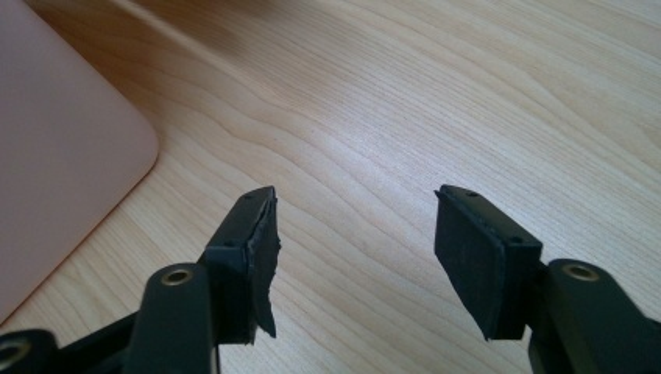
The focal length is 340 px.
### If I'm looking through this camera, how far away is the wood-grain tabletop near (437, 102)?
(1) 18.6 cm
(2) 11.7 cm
1

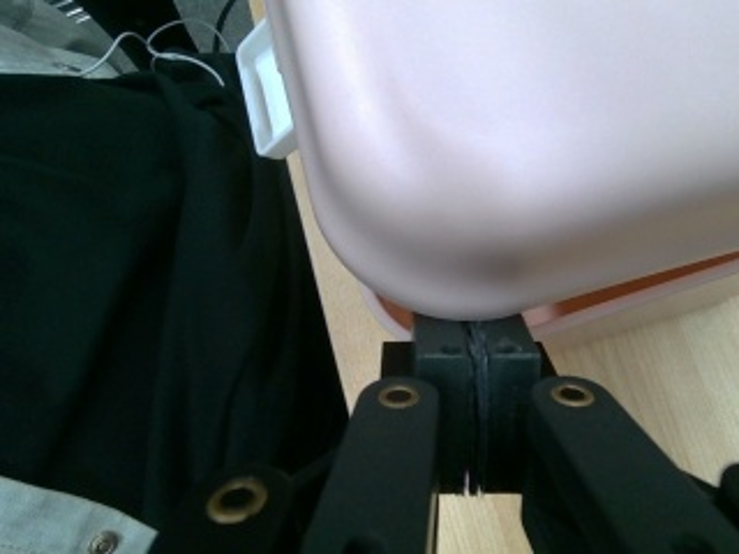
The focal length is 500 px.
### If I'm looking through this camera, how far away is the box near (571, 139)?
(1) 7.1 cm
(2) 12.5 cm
1

